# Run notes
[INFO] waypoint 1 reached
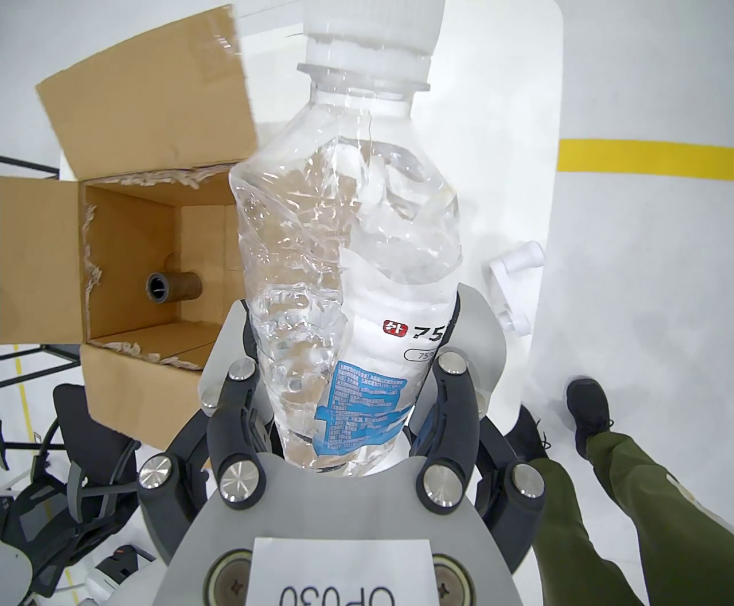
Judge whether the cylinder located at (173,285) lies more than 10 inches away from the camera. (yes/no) yes
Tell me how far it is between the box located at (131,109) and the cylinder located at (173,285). 9.8 inches
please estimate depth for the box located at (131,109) 10.5 inches
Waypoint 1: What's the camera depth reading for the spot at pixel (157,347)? 14.6 inches
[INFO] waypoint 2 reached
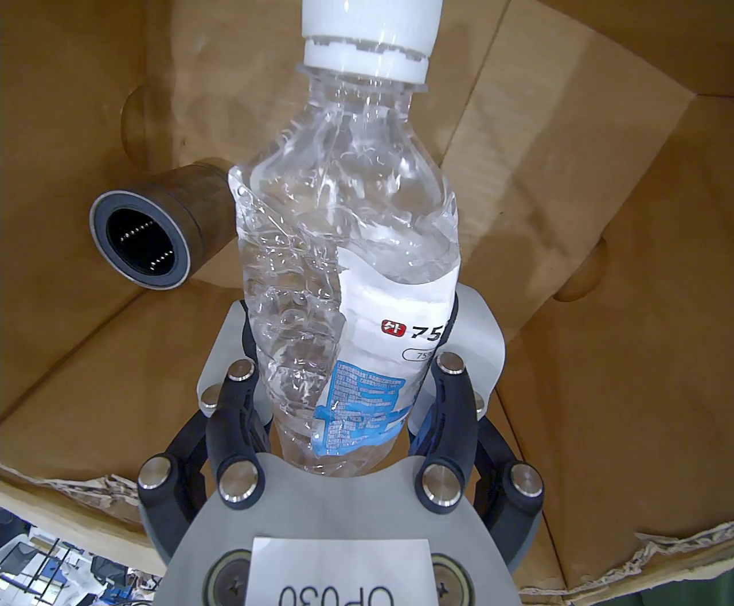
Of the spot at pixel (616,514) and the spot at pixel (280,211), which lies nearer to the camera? the spot at pixel (280,211)
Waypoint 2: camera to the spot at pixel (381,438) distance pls 4.0 inches
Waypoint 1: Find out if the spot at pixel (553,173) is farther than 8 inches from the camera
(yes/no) yes
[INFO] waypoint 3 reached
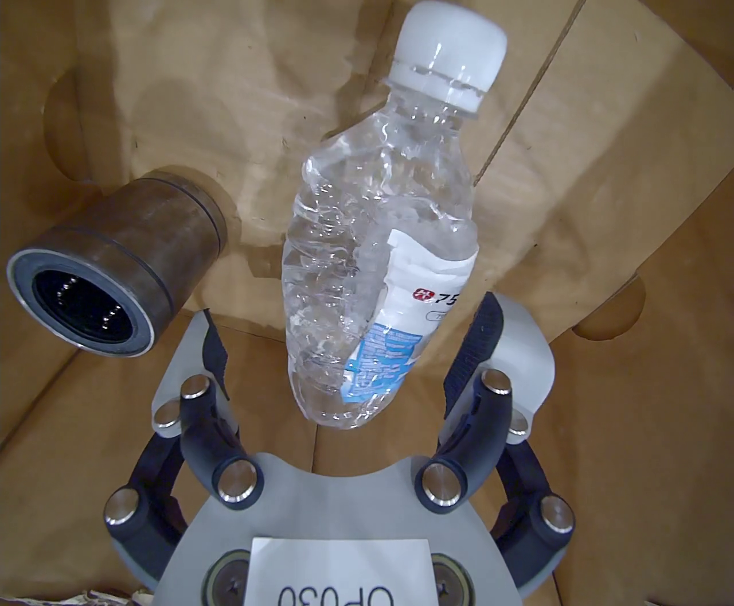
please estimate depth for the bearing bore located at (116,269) 3.3 inches
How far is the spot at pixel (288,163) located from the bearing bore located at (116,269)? 3.0 inches
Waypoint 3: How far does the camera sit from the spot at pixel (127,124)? 4.3 inches
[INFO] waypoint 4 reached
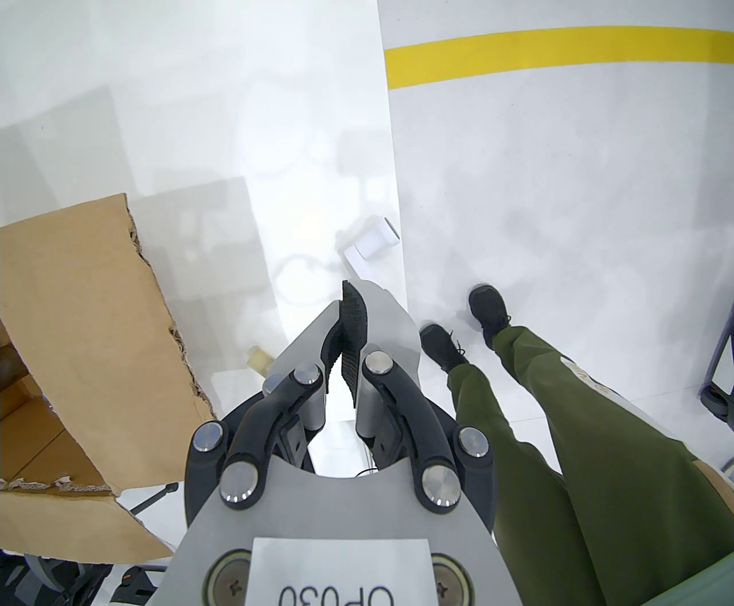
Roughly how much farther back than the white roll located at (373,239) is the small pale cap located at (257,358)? 2.3 inches
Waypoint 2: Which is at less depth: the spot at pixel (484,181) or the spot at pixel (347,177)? the spot at pixel (347,177)
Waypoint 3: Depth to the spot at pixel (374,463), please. 6.2 inches
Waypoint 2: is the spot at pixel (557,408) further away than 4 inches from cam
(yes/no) yes
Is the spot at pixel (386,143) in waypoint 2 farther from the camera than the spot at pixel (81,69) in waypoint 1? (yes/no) no
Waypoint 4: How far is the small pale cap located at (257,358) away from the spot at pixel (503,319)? 35.1 inches
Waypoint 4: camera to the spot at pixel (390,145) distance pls 10.6 inches
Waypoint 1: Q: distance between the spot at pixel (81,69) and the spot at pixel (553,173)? 21.4 inches
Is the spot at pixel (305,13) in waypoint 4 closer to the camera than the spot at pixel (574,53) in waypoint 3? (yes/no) no
